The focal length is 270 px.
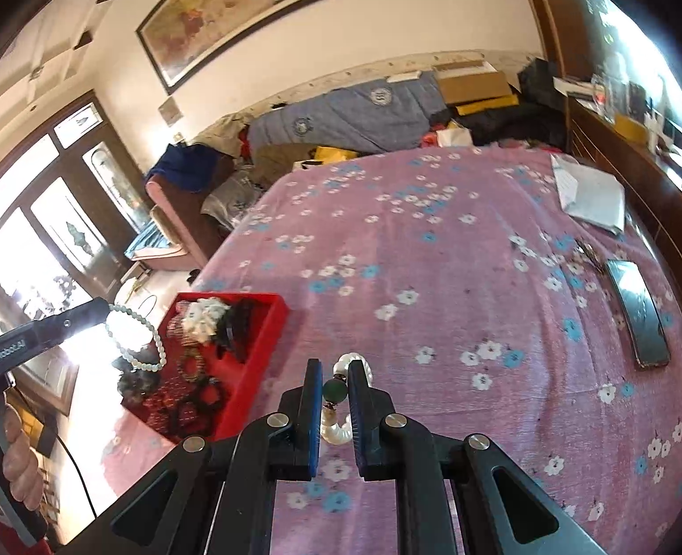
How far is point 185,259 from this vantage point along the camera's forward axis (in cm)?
205.8

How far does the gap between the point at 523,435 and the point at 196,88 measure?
9.639ft

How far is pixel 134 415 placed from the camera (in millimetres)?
275

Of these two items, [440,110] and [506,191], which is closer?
[506,191]

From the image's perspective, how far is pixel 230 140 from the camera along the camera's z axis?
70.60 inches

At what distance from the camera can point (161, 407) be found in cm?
28.7

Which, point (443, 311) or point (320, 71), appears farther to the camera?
point (320, 71)

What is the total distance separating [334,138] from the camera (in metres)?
1.57

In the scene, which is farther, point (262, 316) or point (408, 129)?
point (408, 129)

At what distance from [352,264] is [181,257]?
213.6cm

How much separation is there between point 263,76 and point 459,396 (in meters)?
2.33

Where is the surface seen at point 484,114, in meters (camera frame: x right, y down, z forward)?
(0.642, -0.740, 0.933)

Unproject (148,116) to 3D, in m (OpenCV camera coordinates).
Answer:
(-2.189, -1.923, 2.144)

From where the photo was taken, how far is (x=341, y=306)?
35.7 centimetres

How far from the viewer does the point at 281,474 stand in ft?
0.20

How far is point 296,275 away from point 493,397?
1.076ft

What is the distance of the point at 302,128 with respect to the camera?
1.63m

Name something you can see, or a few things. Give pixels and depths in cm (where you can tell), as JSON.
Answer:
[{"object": "white pearl bracelet", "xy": [336, 429]}, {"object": "black phone", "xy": [639, 318]}, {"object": "green bead", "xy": [335, 389], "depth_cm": 11.4}]
